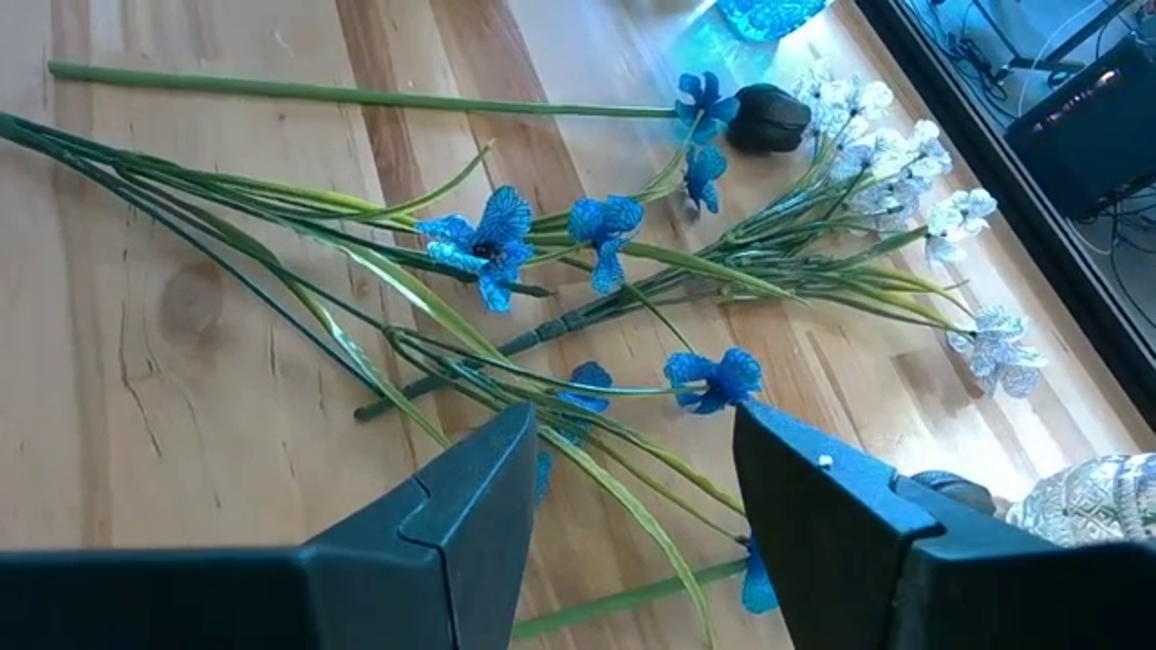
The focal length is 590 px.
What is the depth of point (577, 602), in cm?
18.5
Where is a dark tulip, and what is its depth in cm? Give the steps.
Pixel: (768, 125)
Edges: (737, 113), (805, 131)
Size in the image = √((805 - 737)² + (131 - 113)²) = 70 px
Real size ≈ 4.0 cm
Distance = focal length · real size / size in the image = 590 · 4.0 / 70 = 33.7 cm
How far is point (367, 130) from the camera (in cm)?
23.7
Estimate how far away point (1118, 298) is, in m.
0.37
